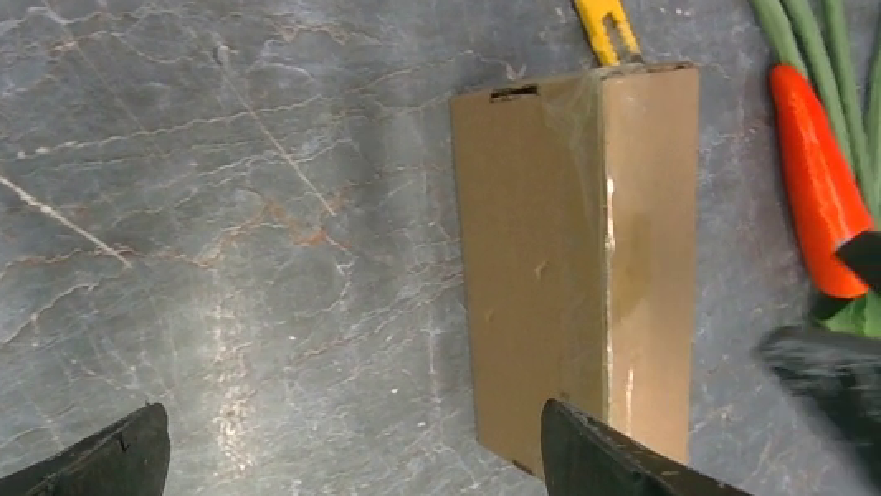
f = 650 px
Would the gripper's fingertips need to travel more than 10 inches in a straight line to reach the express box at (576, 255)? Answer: No
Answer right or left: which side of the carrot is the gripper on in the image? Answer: Left
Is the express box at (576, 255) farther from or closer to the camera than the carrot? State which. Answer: Closer
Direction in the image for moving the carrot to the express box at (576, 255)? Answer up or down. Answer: Down
